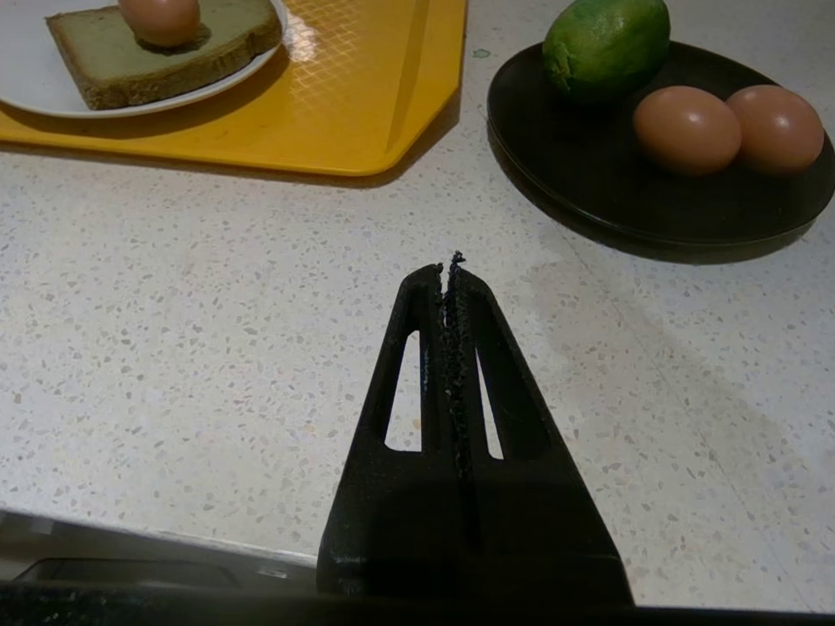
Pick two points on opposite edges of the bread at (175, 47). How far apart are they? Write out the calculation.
Actual size ≈ 12.9 cm
Edge pixels: (65, 64), (281, 31)
Apparent size = sqrt((281 - 65)^2 + (64 - 31)^2) = 219 px
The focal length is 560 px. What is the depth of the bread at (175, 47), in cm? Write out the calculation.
Depth = focal length * actual size / apparent size = 560 * 12.9 / 219 = 33.0 cm
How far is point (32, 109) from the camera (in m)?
0.32
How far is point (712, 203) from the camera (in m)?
0.30
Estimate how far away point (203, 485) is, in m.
0.21
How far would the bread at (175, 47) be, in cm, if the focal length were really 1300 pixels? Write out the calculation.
Depth = focal length * actual size / apparent size = 1300 * 12.9 / 219 = 76.6 cm
